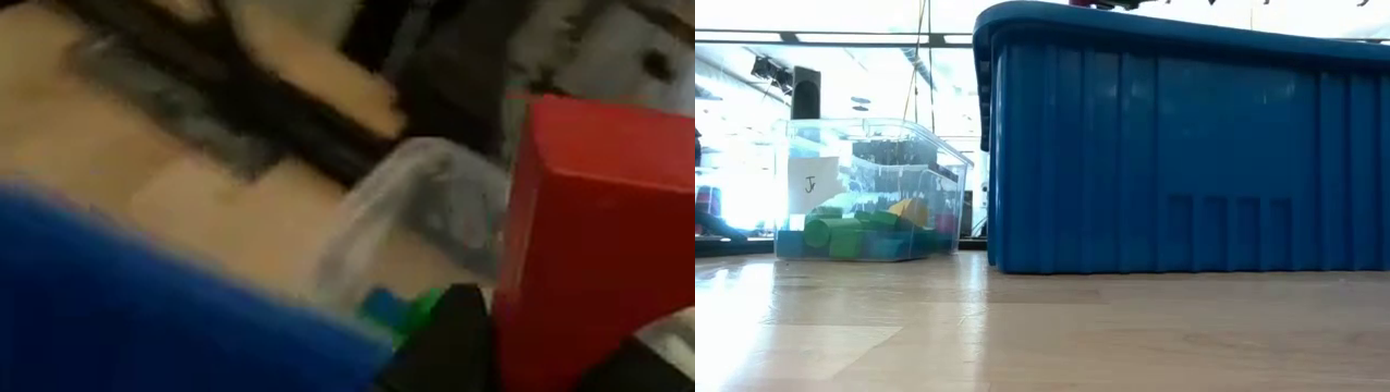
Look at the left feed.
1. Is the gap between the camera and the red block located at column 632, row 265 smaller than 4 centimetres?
no
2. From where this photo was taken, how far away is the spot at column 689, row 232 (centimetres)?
7.2 centimetres
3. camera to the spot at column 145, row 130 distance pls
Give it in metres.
0.622 metres
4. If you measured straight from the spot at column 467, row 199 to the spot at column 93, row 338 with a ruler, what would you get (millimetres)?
387 millimetres
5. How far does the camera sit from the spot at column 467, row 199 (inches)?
24.1 inches
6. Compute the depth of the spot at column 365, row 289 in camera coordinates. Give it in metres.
0.572 metres
